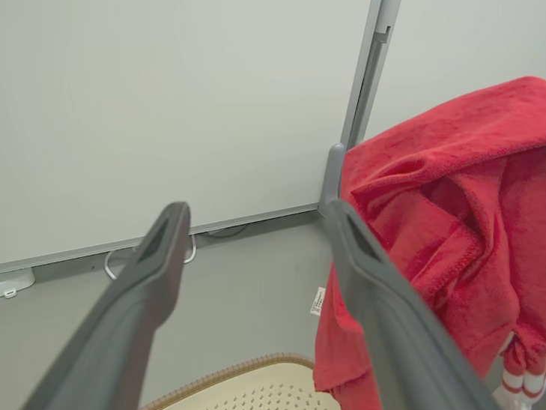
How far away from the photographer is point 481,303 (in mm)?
182

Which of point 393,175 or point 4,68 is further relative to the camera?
point 4,68

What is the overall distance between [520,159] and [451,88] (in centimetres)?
83.4

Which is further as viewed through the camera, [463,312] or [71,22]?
[71,22]

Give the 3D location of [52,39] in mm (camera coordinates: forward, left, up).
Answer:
(503, 316, 238)

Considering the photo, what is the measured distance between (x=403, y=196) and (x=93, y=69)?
0.535 m

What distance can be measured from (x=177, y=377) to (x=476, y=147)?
1.894 ft

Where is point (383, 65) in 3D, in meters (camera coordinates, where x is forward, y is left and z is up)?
(0.787, -0.241, 0.305)

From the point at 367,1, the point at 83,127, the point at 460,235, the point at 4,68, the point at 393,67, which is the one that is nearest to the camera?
the point at 460,235

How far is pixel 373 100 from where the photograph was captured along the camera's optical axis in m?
0.834

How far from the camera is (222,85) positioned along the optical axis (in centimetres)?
65.5

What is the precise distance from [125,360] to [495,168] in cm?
17.9

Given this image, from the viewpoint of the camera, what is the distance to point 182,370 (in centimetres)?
60.7

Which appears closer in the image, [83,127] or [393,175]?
[393,175]

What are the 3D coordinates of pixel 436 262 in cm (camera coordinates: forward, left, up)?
(18.1, -8.0, -2.8)

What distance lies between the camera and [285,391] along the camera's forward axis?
0.484m

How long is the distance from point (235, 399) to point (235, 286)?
319mm

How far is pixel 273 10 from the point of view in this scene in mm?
623

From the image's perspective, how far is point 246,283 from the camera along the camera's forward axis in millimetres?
788

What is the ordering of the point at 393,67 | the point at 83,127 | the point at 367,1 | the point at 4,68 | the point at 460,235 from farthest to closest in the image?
1. the point at 393,67
2. the point at 367,1
3. the point at 83,127
4. the point at 4,68
5. the point at 460,235

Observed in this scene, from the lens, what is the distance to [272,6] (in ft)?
2.026

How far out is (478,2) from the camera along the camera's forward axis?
788 mm

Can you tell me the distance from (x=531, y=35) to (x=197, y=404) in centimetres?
110.1
